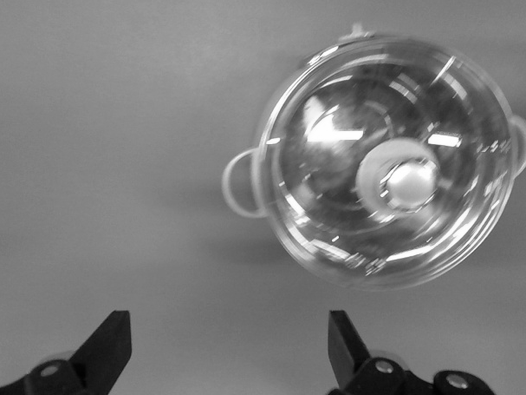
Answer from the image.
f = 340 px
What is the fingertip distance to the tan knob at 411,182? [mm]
180 mm

